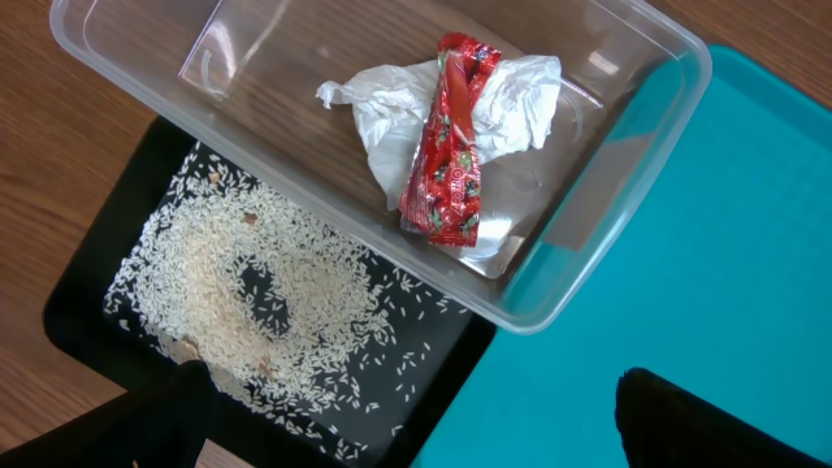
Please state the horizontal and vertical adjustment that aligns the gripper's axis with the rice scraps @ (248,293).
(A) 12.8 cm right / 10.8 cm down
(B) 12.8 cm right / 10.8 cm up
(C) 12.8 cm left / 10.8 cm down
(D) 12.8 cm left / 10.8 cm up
(C) 12.8 cm left / 10.8 cm down
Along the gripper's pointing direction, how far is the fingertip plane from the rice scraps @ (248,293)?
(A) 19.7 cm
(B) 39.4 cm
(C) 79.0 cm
(A) 19.7 cm
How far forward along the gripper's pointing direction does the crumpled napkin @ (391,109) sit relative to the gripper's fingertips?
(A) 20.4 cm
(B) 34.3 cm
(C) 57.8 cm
(A) 20.4 cm
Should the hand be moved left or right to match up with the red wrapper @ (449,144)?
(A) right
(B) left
(A) right
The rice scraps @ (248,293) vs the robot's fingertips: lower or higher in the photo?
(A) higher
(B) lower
(A) higher
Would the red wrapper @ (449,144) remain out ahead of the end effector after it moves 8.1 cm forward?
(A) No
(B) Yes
(B) Yes
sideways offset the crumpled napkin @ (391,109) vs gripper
1.6 cm left
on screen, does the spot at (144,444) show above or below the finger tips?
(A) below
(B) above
(A) below
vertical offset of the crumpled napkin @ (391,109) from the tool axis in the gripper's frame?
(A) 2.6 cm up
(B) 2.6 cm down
(A) 2.6 cm up
